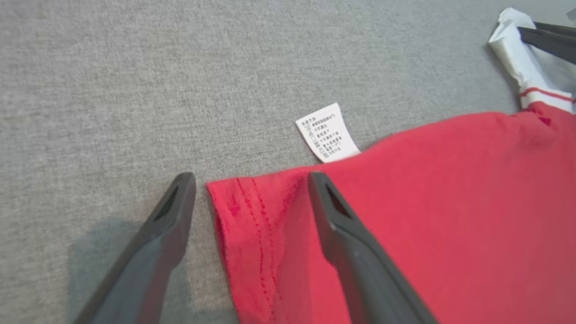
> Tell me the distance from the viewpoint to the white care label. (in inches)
5.8
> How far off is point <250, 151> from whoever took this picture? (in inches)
4.9
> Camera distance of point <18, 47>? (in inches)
3.6
